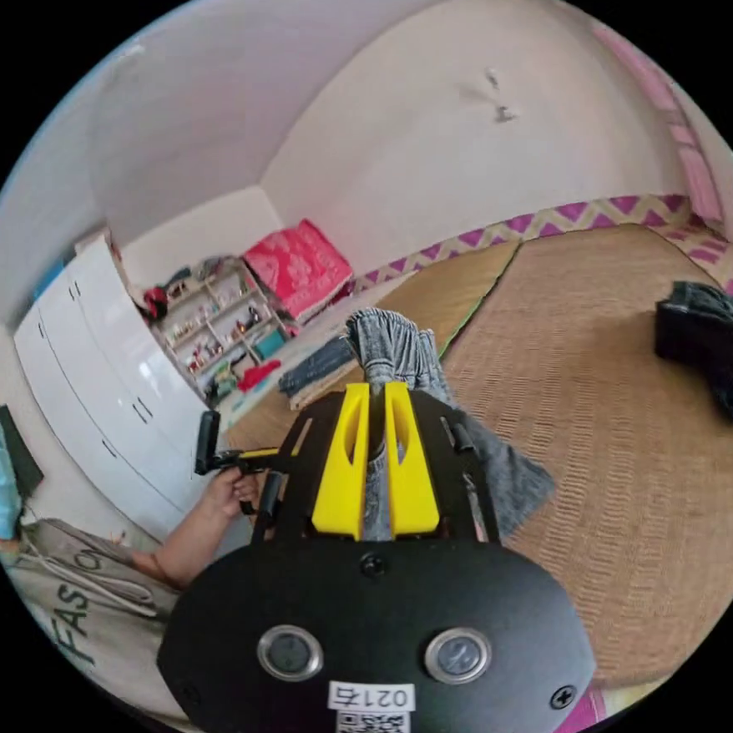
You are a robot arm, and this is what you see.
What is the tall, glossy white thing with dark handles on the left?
A wardrobe
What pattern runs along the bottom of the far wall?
It has a zigzag pattern of purple and cream with tan.
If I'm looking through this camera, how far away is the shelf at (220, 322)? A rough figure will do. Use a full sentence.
The estimated depth of the shelf at (220, 322) from the camera is 3.1 m.
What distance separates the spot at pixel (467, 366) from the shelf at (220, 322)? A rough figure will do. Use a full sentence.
Between the spot at pixel (467, 366) and the shelf at (220, 322), the distance is 3.5 m.
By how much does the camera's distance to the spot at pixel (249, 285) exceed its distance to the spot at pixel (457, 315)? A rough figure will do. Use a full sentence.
In this image, the spot at pixel (249, 285) is behind the spot at pixel (457, 315) by roughly 2.2 m.
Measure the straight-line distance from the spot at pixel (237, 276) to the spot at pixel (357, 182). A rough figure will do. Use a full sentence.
A straight line from the spot at pixel (237, 276) to the spot at pixel (357, 182) would be 2.1 m long.
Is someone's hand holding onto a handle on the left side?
Yes, a hand is gripping a black handle there.
